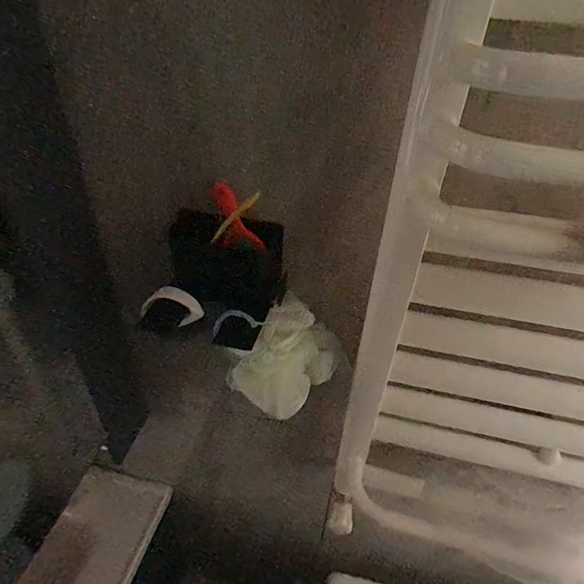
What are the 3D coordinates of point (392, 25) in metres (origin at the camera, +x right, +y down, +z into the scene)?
(0.103, -0.271, 0.422)

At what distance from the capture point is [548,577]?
0.477m

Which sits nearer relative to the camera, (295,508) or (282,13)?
(282,13)

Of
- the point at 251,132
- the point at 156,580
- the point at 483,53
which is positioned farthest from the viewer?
the point at 156,580

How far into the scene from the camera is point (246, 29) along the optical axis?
1.192 ft

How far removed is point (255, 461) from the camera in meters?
0.918

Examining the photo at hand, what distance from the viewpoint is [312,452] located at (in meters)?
0.937

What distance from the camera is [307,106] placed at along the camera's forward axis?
0.444 meters

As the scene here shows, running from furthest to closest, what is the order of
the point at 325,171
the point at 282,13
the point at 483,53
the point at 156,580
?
the point at 156,580 → the point at 325,171 → the point at 282,13 → the point at 483,53

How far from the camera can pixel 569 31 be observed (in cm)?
35.9

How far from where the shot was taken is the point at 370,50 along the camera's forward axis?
17.06 inches

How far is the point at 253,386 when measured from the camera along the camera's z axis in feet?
1.631

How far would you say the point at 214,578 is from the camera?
88.4 cm

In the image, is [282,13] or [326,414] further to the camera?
[326,414]

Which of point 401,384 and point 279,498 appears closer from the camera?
point 401,384

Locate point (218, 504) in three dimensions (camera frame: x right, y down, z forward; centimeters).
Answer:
(-16.3, 46.7, 91.2)

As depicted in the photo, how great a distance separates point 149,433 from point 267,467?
29.1 cm

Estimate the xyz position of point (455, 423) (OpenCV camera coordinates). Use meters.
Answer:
(0.222, 0.178, 0.563)

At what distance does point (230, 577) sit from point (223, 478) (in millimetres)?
206

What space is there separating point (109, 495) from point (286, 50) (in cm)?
83.2

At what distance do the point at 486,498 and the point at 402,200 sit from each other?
0.413 meters

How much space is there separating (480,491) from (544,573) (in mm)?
101

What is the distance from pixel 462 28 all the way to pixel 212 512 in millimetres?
952
